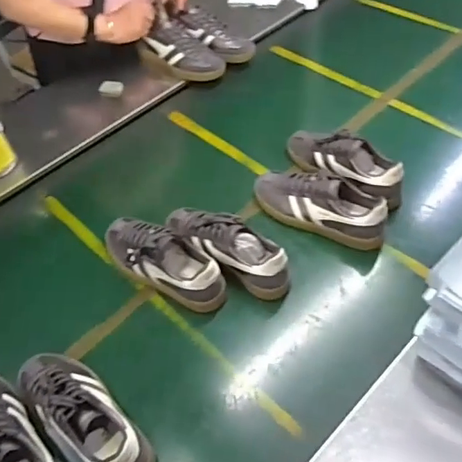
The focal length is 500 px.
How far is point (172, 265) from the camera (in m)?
0.801
